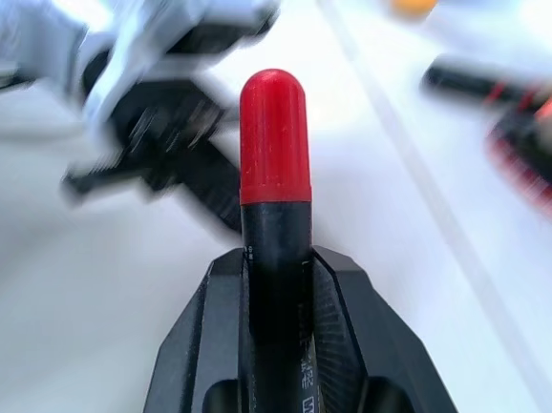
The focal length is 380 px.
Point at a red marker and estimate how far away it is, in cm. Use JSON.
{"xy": [275, 142], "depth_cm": 9.2}
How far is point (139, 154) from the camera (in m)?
0.176
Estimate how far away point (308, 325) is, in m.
0.093
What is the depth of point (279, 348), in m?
0.090
